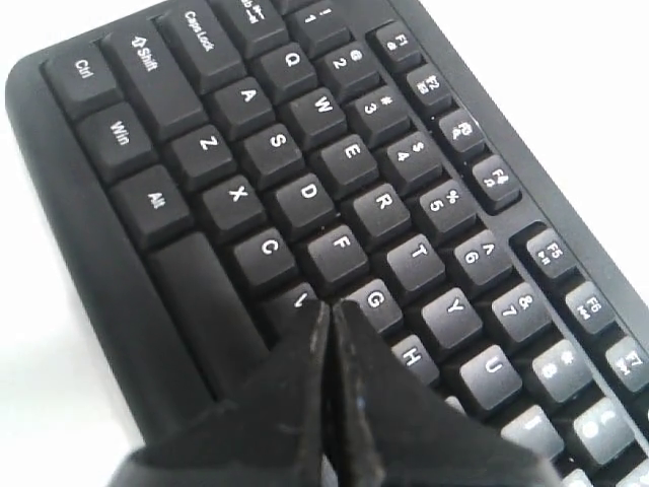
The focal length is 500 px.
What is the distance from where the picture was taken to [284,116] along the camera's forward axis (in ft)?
0.532

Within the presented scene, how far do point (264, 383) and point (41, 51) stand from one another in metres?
0.142

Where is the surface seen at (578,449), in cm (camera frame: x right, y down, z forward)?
(7.1, 6.3, 14.0)

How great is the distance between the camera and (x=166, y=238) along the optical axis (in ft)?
0.483

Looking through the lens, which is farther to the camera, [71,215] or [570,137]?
[570,137]

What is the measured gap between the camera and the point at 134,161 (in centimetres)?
15.2

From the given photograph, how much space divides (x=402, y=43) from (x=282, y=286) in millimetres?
94

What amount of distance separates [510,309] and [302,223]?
6.7cm

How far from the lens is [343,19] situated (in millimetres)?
174

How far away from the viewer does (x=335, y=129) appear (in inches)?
6.36

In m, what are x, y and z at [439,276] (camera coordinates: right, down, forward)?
(0.035, 0.016, 0.150)

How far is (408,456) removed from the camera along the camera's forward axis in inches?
2.16

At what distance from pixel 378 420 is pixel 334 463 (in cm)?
7.4

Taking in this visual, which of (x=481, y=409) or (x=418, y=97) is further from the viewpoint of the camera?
(x=418, y=97)

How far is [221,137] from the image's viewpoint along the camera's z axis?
15.6 cm

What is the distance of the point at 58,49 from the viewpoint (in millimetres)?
162

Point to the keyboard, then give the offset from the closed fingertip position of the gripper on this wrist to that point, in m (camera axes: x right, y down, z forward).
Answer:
(305,193), offset (-0.007, -0.043, 0.033)

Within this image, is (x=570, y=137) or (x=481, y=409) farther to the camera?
(x=570, y=137)
